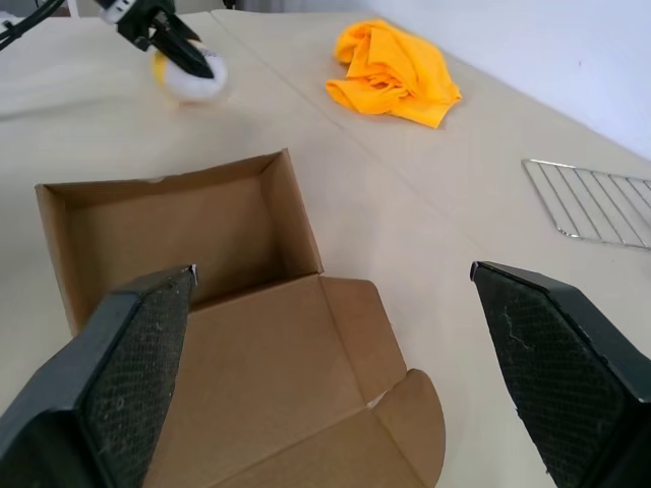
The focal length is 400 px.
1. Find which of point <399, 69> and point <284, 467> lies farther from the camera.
point <399, 69>
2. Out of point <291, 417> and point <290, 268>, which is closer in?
point <291, 417>
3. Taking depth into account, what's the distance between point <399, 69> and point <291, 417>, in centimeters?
48.6
